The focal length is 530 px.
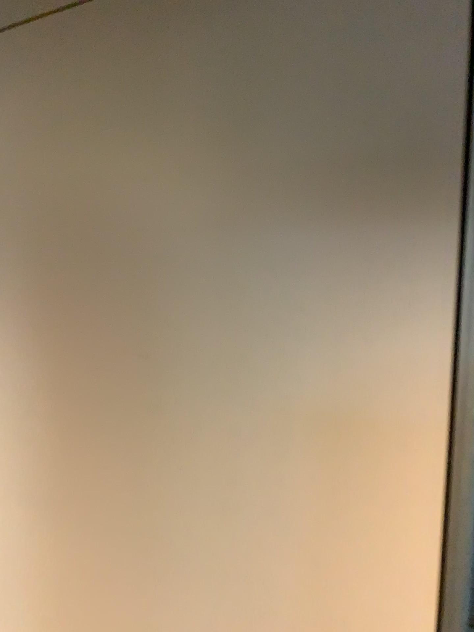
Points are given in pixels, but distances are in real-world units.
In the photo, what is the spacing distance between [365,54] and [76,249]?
610mm

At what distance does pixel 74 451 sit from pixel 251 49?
0.79 metres

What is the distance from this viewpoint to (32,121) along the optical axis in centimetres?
105

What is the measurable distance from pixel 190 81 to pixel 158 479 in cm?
67

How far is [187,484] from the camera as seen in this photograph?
35.1 inches

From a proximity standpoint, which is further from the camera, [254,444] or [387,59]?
[254,444]

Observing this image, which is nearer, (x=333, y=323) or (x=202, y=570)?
(x=333, y=323)

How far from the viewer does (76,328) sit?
102cm

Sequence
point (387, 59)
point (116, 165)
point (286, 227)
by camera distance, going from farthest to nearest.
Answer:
point (116, 165) → point (286, 227) → point (387, 59)

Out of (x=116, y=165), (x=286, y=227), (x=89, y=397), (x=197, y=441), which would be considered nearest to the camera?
(x=286, y=227)

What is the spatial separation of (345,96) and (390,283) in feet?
0.86

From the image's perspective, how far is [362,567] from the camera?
0.74 m

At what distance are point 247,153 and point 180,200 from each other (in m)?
0.14

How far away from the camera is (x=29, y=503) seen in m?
1.11

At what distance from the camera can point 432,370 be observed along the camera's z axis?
2.21ft

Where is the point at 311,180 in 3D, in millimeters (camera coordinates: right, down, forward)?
(107, -184, 750)

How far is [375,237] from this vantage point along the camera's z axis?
70 cm

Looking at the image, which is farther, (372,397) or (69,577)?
(69,577)

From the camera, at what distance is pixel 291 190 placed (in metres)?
0.77

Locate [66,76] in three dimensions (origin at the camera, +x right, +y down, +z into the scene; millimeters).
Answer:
(-321, -441, 996)

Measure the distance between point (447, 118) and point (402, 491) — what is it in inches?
19.0

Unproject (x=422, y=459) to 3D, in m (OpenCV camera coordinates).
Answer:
(0.24, 0.20, 0.69)

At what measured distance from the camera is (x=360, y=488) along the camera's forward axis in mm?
731
